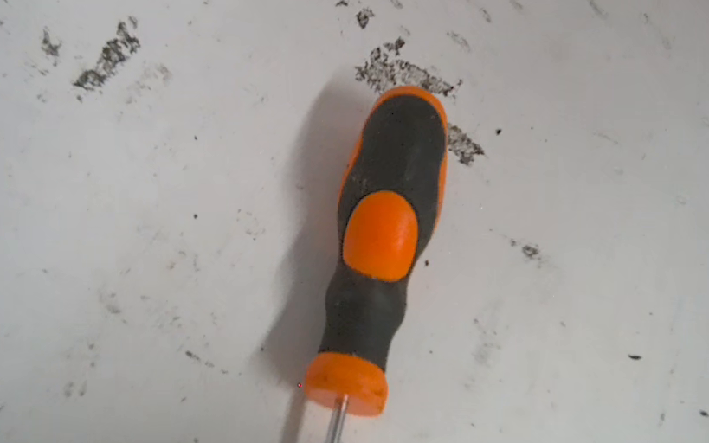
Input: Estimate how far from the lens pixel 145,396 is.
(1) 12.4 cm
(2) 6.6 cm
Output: 1
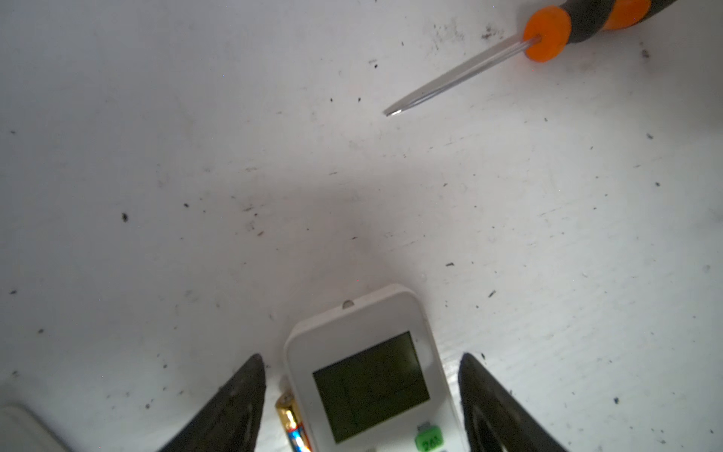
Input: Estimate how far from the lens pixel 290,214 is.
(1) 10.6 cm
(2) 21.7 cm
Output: 1
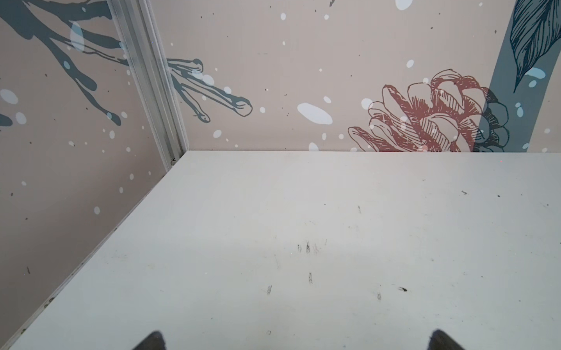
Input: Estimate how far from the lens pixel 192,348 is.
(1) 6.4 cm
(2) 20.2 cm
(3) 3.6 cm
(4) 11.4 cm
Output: 2
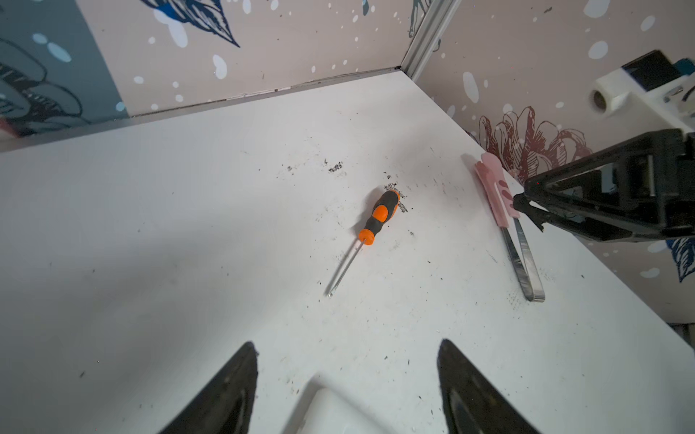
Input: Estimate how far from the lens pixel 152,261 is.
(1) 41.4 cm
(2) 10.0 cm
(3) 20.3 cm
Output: 3
